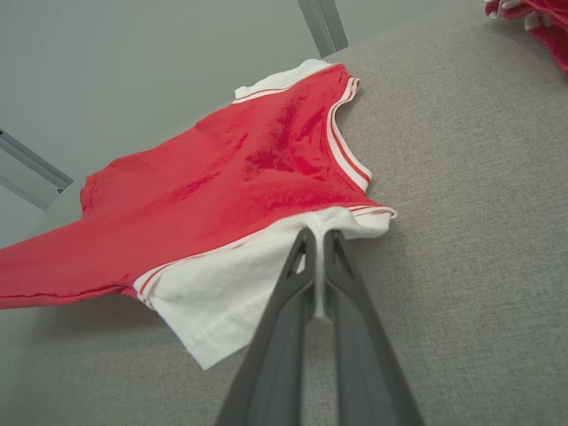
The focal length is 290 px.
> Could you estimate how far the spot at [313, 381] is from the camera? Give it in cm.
That's 16.9 centimetres.
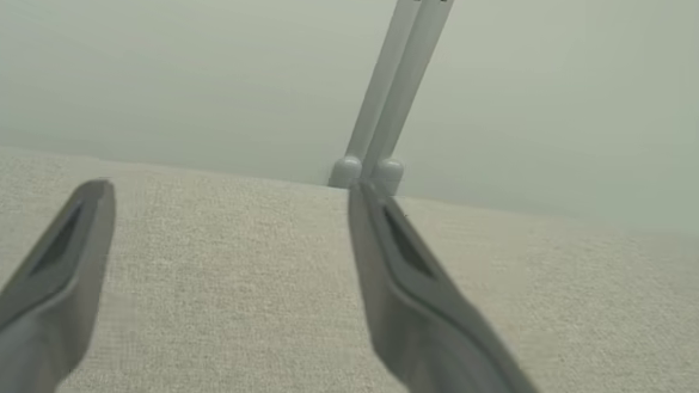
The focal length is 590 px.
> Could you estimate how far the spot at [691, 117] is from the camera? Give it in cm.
That's 83.7 centimetres.
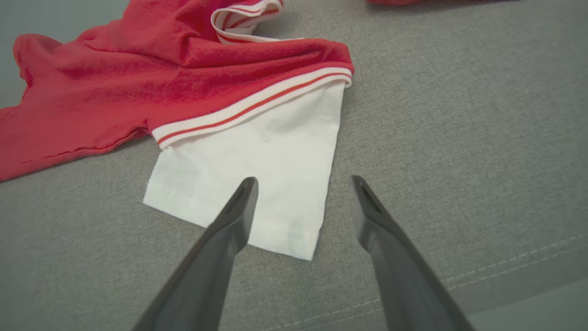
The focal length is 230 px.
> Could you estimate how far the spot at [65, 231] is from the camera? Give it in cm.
That's 17.5 centimetres.
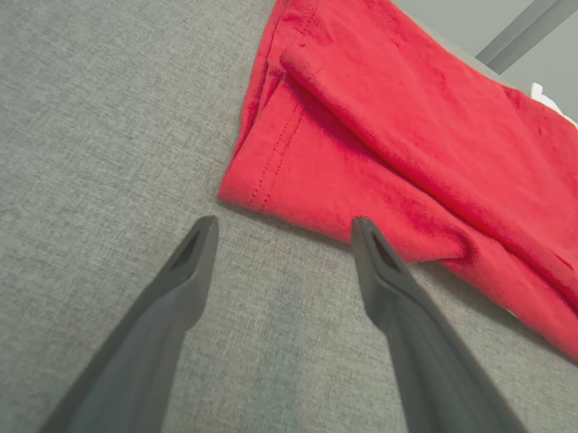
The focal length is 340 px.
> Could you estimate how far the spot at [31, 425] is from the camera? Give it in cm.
That's 8.4 centimetres.
